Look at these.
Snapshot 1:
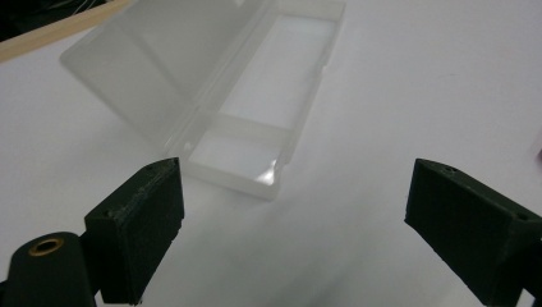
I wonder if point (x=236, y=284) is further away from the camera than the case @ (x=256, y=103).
No
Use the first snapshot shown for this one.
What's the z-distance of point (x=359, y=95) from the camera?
~21.9 centimetres
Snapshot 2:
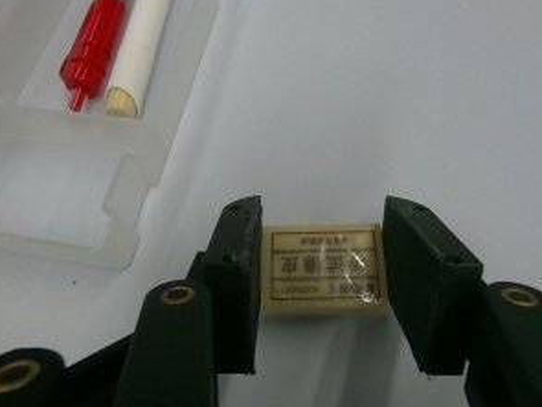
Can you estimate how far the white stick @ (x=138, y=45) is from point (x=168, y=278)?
~8.6 centimetres
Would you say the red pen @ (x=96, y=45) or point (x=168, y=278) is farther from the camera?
The red pen @ (x=96, y=45)
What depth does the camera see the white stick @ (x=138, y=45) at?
~14.7 centimetres
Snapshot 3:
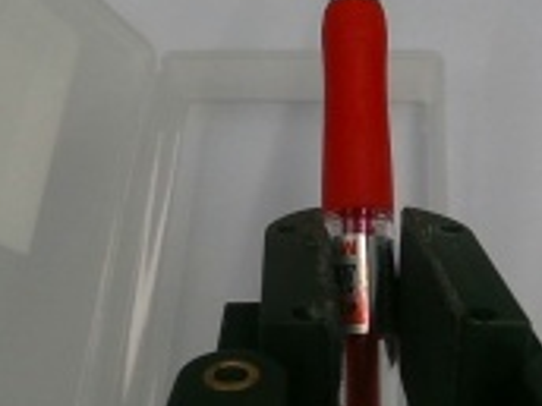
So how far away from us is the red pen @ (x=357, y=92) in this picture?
~9.7 centimetres
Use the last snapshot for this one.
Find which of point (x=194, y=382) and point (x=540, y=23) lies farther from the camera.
Point (x=540, y=23)
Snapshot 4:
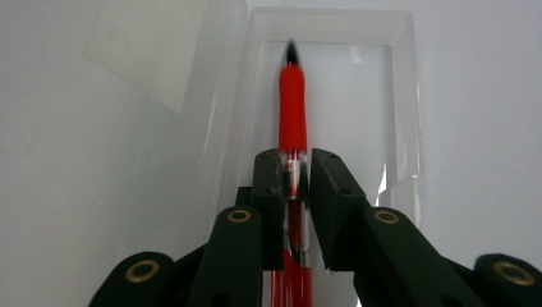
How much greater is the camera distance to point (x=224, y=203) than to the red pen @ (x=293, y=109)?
~2.0 centimetres
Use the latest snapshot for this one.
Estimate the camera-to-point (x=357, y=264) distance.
~7.3 centimetres
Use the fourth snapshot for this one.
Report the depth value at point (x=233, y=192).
~11.8 centimetres
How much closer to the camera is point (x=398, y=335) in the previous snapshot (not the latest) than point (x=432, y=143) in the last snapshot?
3.0 centimetres
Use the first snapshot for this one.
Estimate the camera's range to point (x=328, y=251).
~15.3 centimetres
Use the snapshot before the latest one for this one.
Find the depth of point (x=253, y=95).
~18.6 centimetres
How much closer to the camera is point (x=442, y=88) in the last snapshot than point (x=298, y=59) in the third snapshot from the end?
2.3 centimetres
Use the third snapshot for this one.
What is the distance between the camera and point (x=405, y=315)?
~8.8 centimetres
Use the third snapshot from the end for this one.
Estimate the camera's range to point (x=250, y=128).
~14.1 centimetres
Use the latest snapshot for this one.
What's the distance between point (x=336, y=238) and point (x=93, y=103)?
~13.6 centimetres
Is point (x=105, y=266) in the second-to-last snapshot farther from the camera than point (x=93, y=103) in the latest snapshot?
Yes
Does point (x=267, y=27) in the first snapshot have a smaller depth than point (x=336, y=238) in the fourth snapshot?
No
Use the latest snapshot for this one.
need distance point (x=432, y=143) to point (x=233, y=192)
~8.9 centimetres
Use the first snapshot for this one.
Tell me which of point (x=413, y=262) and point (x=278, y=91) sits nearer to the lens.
Point (x=413, y=262)
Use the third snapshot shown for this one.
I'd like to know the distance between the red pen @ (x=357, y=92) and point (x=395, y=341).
~3.5 centimetres
